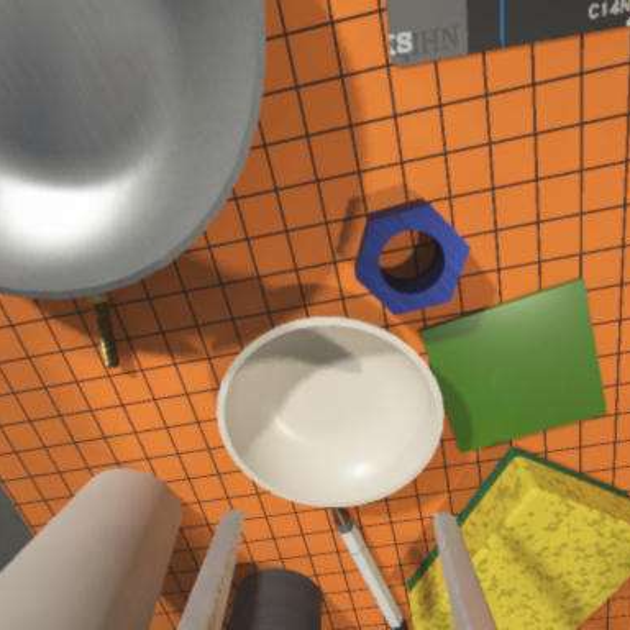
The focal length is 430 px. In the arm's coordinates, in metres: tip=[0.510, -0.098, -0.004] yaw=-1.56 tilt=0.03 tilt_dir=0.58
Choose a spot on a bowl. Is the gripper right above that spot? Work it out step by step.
Bowl: at (330, 412)
Going straight down, the gripper lands at: (342, 395)
Offset right in the picture ≈ -0.006 m
Offset up in the picture ≈ -0.009 m
Picture right, in the arm's axes = (cos(yaw), sin(yaw)) = (cos(-1.56), sin(-1.56)) = (0.011, -1.000)
Picture up, in the arm's axes = (-sin(yaw), cos(yaw)) = (1.000, 0.011)
Move = offset right × picture right + offset up × picture up = -0.006 × (0.011, -1.000) + (-0.009) × (1.000, 0.011) = (-0.009, 0.006) m
Goal = tip + move = (0.510, -0.098) + (-0.009, 0.006) = (0.501, -0.092) m
Length of the move = √((-0.009)² + 0.006²) = 0.011 m
Lined up (within 0.02 m)? 0.011 < 0.02, so yes
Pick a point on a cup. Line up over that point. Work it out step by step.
Cup: at (87, 561)
Going straight down, the gripper lands at: (342, 395)
Offset right in the picture ≈ -0.103 m
Offset up in the picture ≈ -0.046 m
Picture right, in the arm's axes = (cos(yaw), sin(yaw)) = (cos(-1.56), sin(-1.56)) = (0.011, -1.000)
Picture up, in the arm's axes = (-sin(yaw), cos(yaw)) = (1.000, 0.011)
Move = offset right × picture right + offset up × picture up = -0.103 × (0.011, -1.000) + (-0.046) × (1.000, 0.011) = (-0.047, 0.102) m
Goal = tip + move = (0.510, -0.098) + (-0.047, 0.102) = (0.463, 0.004) m
Length of the move = √((-0.047)² + 0.102²) = 0.112 m
Lined up before the move (within 0.02 m)? 0.112 ≥ 0.02, so no
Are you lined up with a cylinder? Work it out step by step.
Cylinder: at (276, 602)
Going straight down, the gripper lands at: (342, 395)
Offset right in the picture ≈ -0.035 m
Offset up in the picture ≈ -0.123 m
Picture right, in the arm's axes = (cos(yaw), sin(yaw)) = (cos(-1.56), sin(-1.56)) = (0.011, -1.000)
Picture up, in the arm's axes = (-sin(yaw), cos(yaw)) = (1.000, 0.011)
Move = offset right × picture right + offset up × picture up = -0.035 × (0.011, -1.000) + (-0.123) × (1.000, 0.011) = (-0.123, 0.034) m
Goal = tip + move = (0.510, -0.098) + (-0.123, 0.034) = (0.387, -0.064) m
Length of the move = √((-0.123)² + 0.034²) = 0.128 m
Lined up (within 0.02 m)? 0.128 ≥ 0.02, so no
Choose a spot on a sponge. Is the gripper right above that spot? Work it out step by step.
Sponge: at (540, 547)
Going straight down, the gripper lands at: (342, 395)
Offset right in the picture ≈ 0.094 m
Offset up in the picture ≈ -0.064 m
Picture right, in the arm's axes = (cos(yaw), sin(yaw)) = (cos(-1.56), sin(-1.56)) = (0.011, -1.000)
Picture up, in the arm's axes = (-sin(yaw), cos(yaw)) = (1.000, 0.011)
Move = offset right × picture right + offset up × picture up = 0.094 × (0.011, -1.000) + (-0.064) × (1.000, 0.011) = (-0.063, -0.095) m
Goal = tip + move = (0.510, -0.098) + (-0.063, -0.095) = (0.447, -0.193) m
Length of the move = √((-0.063)² + (-0.095)²) = 0.114 m
Lined up (within 0.02 m)? 0.114 ≥ 0.02, so no
